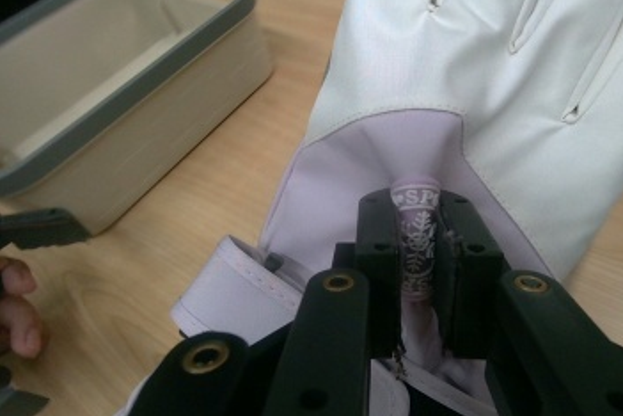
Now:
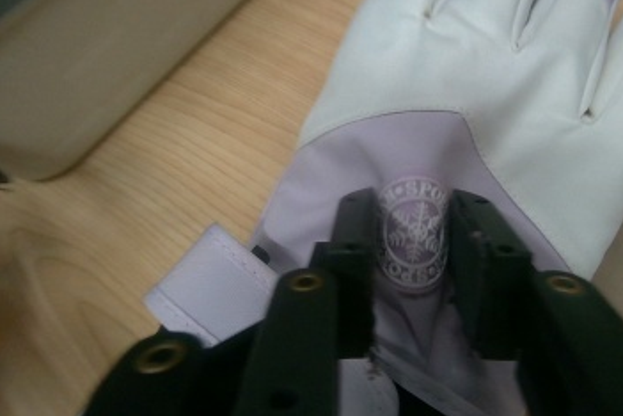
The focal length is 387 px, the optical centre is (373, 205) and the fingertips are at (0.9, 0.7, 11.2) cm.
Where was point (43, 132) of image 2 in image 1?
[95, 205]
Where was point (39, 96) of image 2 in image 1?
[97, 183]
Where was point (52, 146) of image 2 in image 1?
[99, 214]
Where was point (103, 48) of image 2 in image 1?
[139, 152]
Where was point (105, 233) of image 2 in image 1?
[131, 272]
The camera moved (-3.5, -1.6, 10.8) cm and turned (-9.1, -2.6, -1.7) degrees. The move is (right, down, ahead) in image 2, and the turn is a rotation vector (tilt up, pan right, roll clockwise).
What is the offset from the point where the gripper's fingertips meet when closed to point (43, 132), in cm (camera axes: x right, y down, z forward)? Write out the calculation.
Same point in image 1: (95, 205)
Lens distortion: small
Without the rotation = (95, 205) rotated by (9.1, 2.6, 1.7) degrees = (118, 136)
Parallax in x = 118 − 43 = 75 px
Pixels from centre = 118 − 373 = -255 px
Depth = (focal length × move right − pixels from centre × move ahead) ÷ parallax = (387 × (-3.5) − (-255) × 10.8) ÷ 75 = (-1354.5 − (-2754)) ÷ 75 = 1399.5 ÷ 75 = 18.7 cm
Right of the camera ≈ -16.1 cm
Down from the camera ≈ -3.6 cm
Offset = (right, down, depth) − fingertips = (-16.1, -3.6, 18.7) − (0.9, 0.7, 11.2) = (-17.0, -4.3, 7.5) cm
Would closing now pinch that exact spot? no
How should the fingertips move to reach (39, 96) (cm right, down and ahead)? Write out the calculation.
Same point in image 1: (97, 183)
Lens distortion: small
Without the rotation = (97, 183) rotated by (9.1, 2.6, 1.7) degrees = (118, 114)
Parallax in x = 118 − 39 = 79 px
Pixels from centre = 118 − 373 = -255 px
Depth = (focal length × move right − pixels from centre × move ahead) ÷ parallax = (387 × (-3.5) − (-255) × 10.8) ÷ 79 = (-1354.5 − (-2754)) ÷ 79 = 1399.5 ÷ 79 = 17.7 cm
Right of the camera = (x − centre x) × depth ÷ focal length = (39 − 373) × 17.7 ÷ 387 = -15.3 cm
Down from the camera = (y − centre y) × depth ÷ focal length = (96 − 205) × 17.7 ÷ 387 = -5.0 cm
Offset = (right, down, depth) − fingertips = (-15.3, -5.0, 17.7) − (0.9, 0.7, 11.2) = (-16.2, -5.7, 6.5) cm
Would closing now pinch that exact spot? no
